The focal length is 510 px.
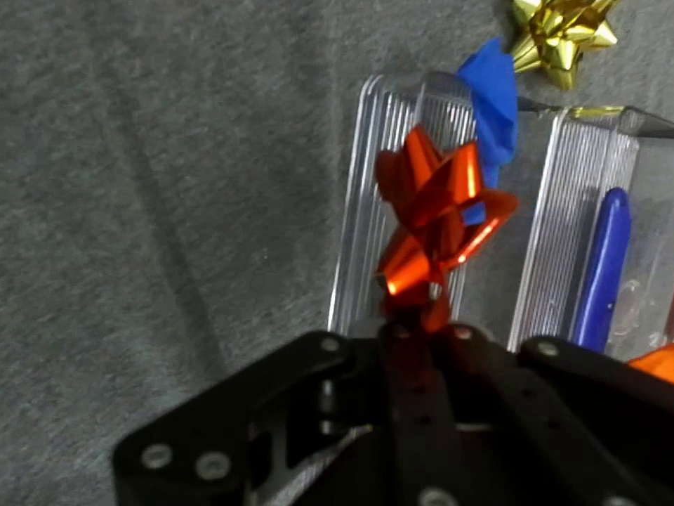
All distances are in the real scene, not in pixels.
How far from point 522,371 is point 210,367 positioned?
0.137 m

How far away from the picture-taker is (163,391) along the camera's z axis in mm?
197

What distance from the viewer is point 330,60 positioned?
8.33 inches

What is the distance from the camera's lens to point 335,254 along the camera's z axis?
0.235 metres

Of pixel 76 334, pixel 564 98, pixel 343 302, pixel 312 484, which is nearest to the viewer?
pixel 312 484

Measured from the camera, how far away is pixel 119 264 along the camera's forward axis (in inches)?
6.98

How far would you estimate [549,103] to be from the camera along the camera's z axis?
308mm

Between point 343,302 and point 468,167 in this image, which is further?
point 343,302

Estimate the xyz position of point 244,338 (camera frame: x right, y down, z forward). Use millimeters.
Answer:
(-39, 36, 215)

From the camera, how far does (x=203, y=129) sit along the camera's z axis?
7.32 inches

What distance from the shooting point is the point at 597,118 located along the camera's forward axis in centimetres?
25.7

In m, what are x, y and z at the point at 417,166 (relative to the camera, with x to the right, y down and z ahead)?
(0.021, -0.023, 0.138)

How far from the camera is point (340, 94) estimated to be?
8.61 inches

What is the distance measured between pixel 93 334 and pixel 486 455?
0.465 ft

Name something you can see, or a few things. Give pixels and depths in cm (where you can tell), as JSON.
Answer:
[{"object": "red ribbon", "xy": [429, 210], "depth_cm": 13.3}, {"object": "clear case", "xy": [555, 232]}]

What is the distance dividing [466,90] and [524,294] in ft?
0.362

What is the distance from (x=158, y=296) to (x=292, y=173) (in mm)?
72

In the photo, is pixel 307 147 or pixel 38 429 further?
pixel 307 147
